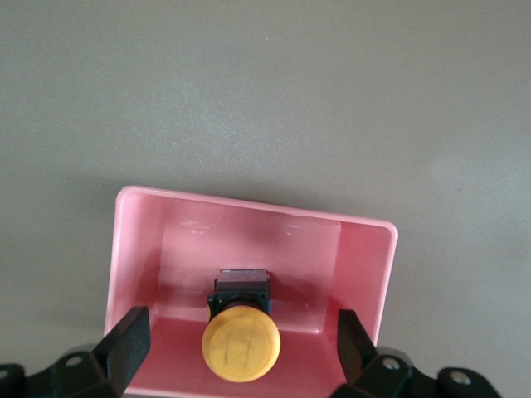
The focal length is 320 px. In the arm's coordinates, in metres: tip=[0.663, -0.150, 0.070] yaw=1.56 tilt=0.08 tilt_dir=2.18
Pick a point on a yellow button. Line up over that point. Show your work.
Yellow button: at (241, 348)
Where the gripper would land: (246, 317)
Offset right in the picture ≈ -0.003 m
Offset up in the picture ≈ -0.012 m
Picture right, in the arm's axes = (cos(yaw), sin(yaw)) = (cos(1.56), sin(1.56)) = (0.011, 1.000)
Picture up, in the arm's axes = (-sin(yaw), cos(yaw)) = (-1.000, 0.011)
Move = offset right × picture right + offset up × picture up = -0.003 × (0.011, 1.000) + (-0.012) × (-1.000, 0.011) = (0.012, -0.003) m
Target = tip + move = (0.663, -0.150) + (0.012, -0.003) = (0.675, -0.153) m
Length of the move = √(0.012² + (-0.003)²) = 0.012 m
Lined up before moving (within 0.02 m)? 0.012 < 0.02, so yes
